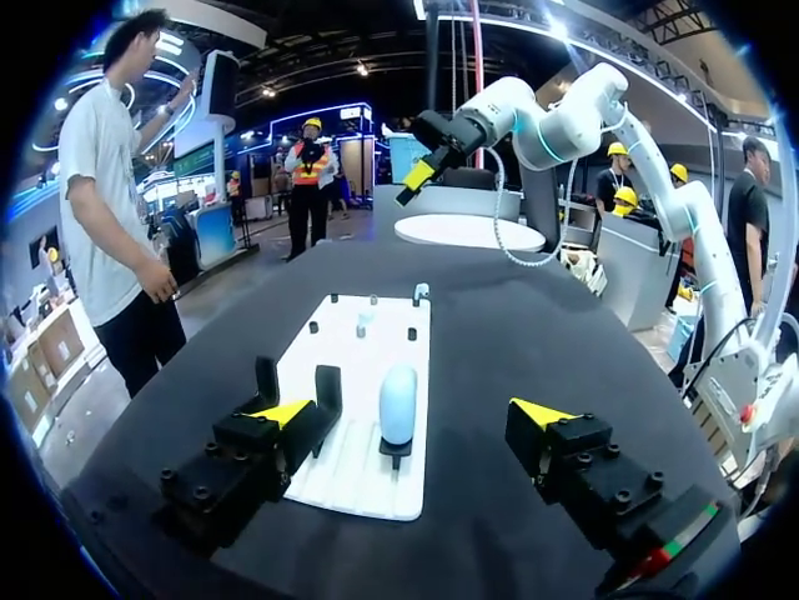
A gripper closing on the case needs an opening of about one inch.
